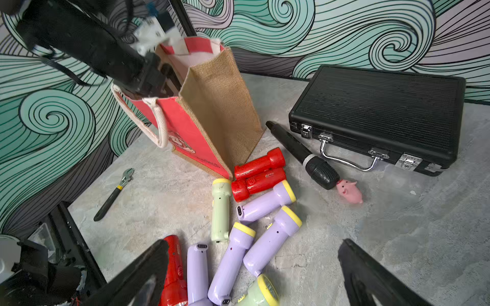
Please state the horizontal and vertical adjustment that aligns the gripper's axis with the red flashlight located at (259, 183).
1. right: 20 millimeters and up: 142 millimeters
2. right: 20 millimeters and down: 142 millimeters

2

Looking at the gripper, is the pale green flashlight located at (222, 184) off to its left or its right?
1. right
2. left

2

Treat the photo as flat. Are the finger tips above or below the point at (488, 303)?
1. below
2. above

2

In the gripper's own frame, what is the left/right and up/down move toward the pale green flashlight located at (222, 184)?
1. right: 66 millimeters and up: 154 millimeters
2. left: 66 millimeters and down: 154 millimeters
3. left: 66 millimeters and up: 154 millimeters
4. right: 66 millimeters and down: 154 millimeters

2

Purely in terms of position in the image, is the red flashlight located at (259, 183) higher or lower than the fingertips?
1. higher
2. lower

1

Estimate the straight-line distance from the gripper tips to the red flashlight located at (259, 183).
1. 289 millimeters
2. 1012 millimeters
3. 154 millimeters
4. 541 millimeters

1

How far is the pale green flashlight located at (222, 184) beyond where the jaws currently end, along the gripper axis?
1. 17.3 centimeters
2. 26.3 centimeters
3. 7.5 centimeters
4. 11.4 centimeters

2

